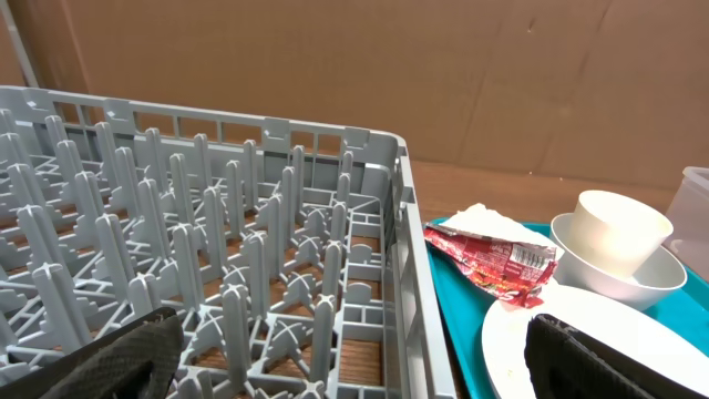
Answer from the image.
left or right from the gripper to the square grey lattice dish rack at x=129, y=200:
left
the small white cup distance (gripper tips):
316 mm
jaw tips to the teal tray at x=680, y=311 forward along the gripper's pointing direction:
203 mm
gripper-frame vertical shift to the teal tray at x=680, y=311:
down: 186 mm
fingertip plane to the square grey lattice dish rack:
260 mm
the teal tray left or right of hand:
right
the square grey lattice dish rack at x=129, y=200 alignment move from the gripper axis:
left: 234 mm and down: 90 mm
